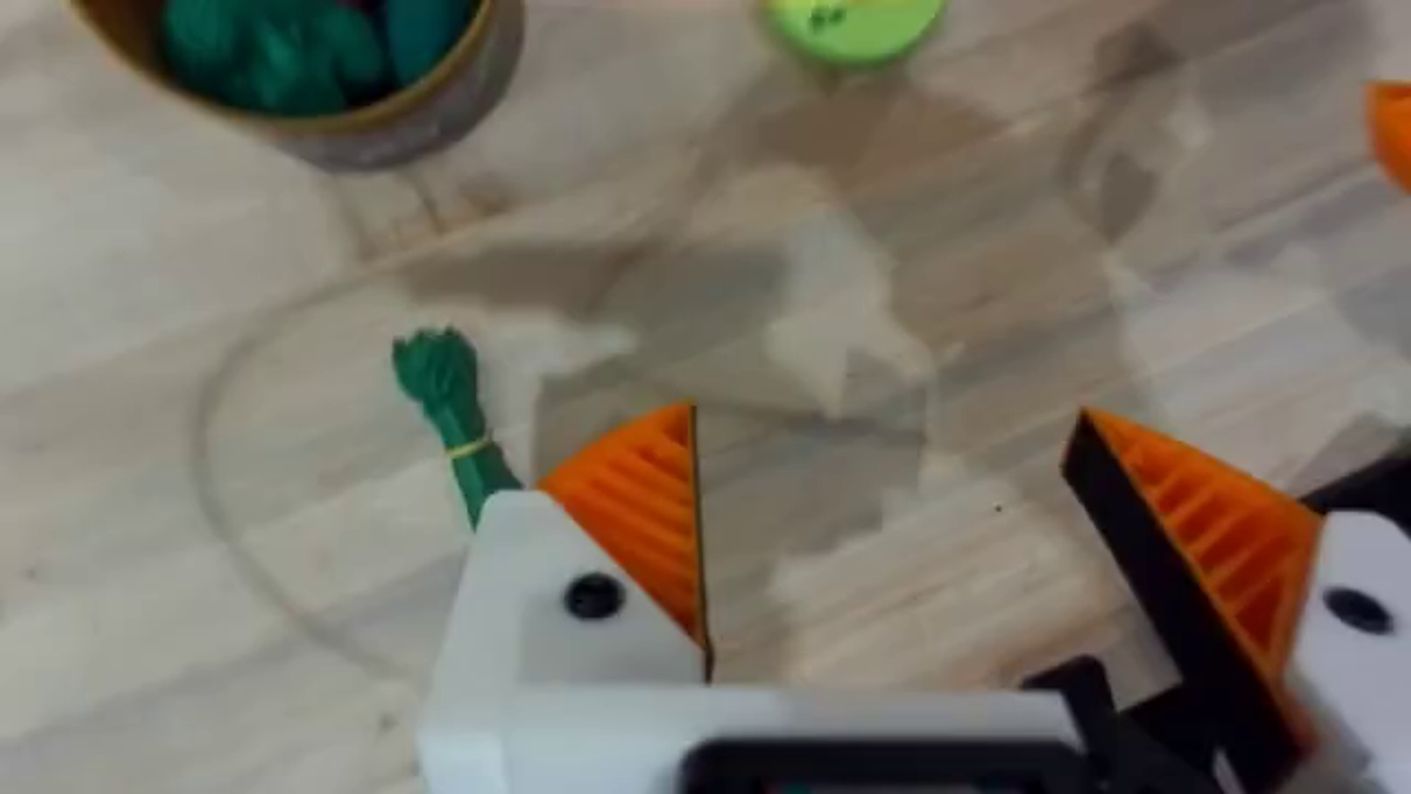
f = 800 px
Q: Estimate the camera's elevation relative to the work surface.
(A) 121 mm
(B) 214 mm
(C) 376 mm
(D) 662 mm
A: C
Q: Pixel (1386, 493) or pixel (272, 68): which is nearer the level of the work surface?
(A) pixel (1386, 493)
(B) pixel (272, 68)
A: A
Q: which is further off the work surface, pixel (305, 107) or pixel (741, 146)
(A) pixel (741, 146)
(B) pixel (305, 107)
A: B
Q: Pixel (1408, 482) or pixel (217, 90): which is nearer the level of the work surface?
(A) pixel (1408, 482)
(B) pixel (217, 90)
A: A
